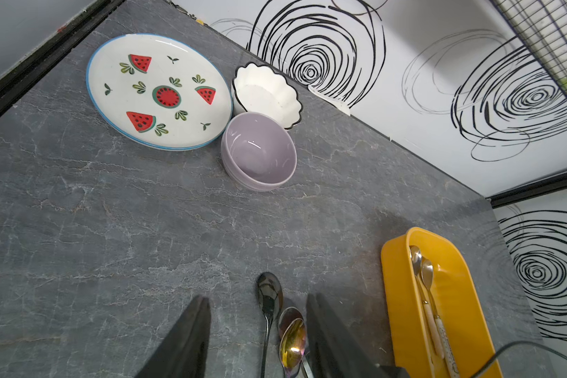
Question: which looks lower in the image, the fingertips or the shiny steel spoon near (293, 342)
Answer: The shiny steel spoon near (293, 342)

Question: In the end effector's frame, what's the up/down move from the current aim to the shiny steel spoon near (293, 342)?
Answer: Down: 21.6 centimeters

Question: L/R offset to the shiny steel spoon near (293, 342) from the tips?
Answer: Right: 4.4 centimeters

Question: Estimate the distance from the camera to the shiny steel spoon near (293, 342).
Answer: 28.7 centimeters

